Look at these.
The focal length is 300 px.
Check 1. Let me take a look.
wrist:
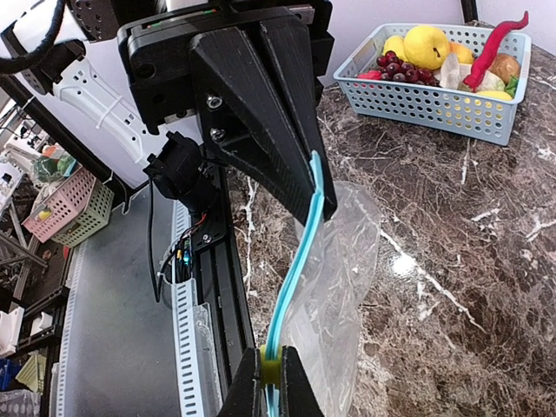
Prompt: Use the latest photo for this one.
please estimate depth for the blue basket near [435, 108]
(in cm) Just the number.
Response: 35.5

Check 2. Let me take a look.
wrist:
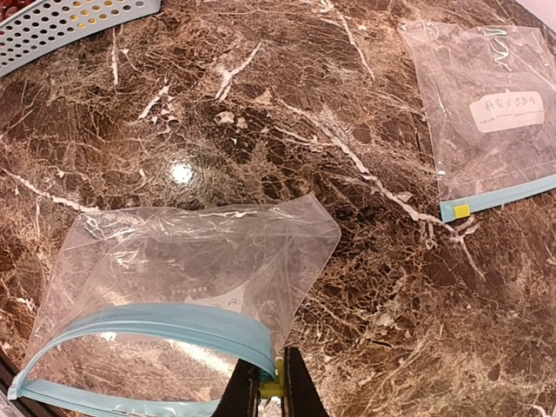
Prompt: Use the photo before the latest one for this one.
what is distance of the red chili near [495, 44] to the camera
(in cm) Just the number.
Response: 31.0

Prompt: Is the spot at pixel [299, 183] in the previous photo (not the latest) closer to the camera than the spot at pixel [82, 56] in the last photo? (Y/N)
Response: Y.

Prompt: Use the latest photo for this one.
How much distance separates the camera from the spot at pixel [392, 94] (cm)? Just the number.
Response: 22.9

